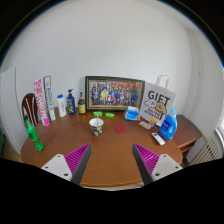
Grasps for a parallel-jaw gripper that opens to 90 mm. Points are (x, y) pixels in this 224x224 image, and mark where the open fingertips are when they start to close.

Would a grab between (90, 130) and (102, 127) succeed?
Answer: Yes

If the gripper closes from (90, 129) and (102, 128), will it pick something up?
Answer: Yes

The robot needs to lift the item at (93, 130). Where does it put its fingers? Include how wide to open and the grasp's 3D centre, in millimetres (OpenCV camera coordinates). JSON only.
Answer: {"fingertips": [[90, 130], [103, 127]], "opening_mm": 89, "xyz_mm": [-99, 112, 560]}

